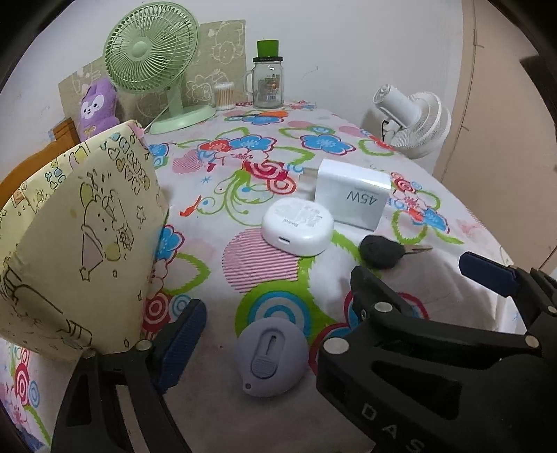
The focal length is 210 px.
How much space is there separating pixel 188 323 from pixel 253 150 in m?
0.24

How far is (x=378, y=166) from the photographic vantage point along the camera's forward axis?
24.6cm

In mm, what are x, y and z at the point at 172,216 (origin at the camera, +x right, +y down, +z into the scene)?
(-101, -25, 182)

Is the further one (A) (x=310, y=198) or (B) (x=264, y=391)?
(A) (x=310, y=198)

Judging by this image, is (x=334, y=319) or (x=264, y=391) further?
(x=334, y=319)

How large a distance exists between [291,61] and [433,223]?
2.051ft

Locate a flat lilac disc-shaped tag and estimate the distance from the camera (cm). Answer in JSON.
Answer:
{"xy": [272, 357], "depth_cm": 9.6}

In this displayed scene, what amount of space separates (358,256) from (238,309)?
0.09 m

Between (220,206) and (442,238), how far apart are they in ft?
0.69

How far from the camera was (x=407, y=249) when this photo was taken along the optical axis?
0.15 metres

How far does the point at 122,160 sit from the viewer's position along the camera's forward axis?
0.331 feet

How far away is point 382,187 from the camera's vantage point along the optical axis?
0.14 metres

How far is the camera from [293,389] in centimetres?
9.3

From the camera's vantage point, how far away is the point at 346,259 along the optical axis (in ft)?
0.49

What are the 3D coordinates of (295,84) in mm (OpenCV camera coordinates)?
(47, -501, 539)

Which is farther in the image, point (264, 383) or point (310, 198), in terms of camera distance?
point (310, 198)

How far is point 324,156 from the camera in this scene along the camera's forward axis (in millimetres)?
258

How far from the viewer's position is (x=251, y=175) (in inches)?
8.81

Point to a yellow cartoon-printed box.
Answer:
(80, 244)
